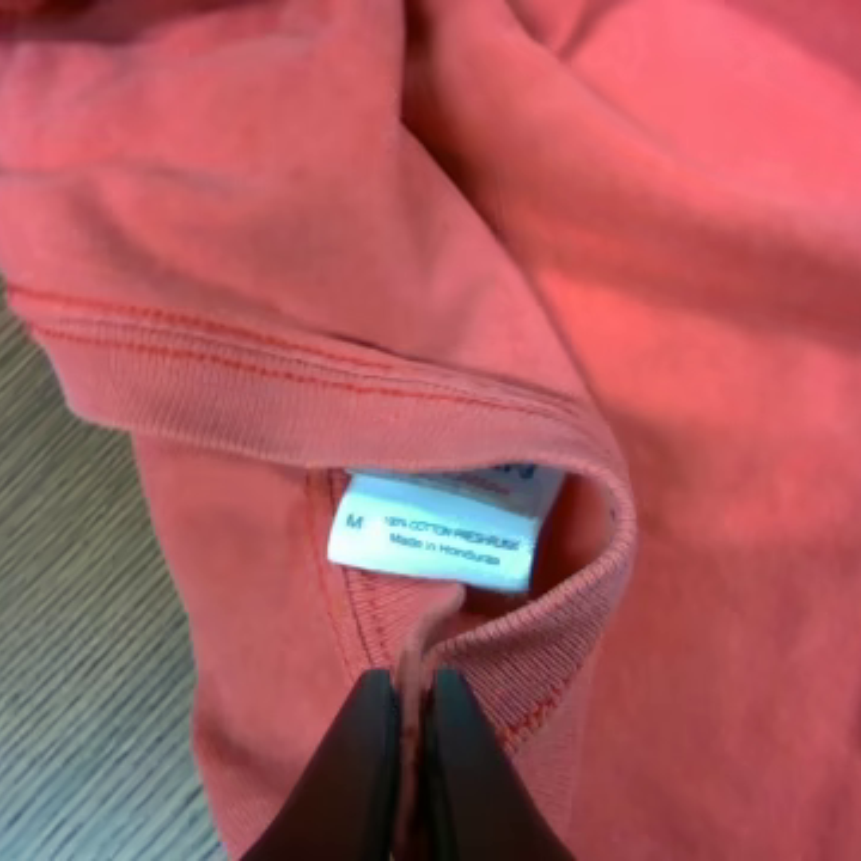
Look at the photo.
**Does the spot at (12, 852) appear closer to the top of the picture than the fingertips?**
no

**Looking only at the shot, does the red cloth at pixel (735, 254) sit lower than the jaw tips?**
no

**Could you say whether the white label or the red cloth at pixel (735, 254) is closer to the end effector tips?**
white label

